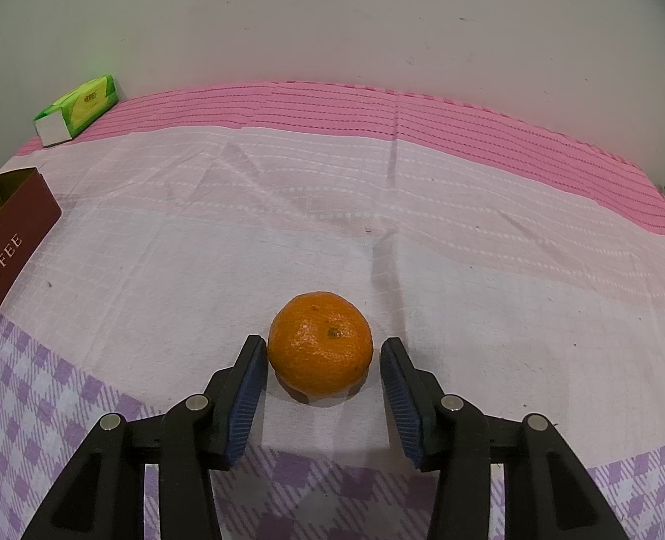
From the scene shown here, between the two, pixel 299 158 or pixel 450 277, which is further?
pixel 299 158

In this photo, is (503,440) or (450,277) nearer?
(503,440)

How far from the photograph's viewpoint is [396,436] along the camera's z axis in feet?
0.33

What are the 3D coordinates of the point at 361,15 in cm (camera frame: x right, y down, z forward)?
(3.8, -29.9, 26.2)

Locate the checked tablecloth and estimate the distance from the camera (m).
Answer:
(473, 239), 0.168 m

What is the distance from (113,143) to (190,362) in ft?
0.98

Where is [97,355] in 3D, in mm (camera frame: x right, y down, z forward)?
(-116, 43, 112)

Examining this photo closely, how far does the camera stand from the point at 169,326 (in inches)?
4.97

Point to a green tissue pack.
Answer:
(77, 109)

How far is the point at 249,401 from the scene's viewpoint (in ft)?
0.29

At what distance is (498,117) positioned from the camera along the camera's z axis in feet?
0.98

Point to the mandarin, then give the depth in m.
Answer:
(320, 343), 0.098 m

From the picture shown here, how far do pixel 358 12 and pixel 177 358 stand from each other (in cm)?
38.3

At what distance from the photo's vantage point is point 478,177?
214 mm

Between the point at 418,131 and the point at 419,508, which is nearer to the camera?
the point at 419,508

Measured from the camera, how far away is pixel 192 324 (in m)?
0.13

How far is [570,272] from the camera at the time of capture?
15.5cm

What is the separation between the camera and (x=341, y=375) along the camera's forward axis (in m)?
0.10

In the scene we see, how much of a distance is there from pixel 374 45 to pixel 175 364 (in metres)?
0.38

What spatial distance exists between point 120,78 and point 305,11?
0.33 metres
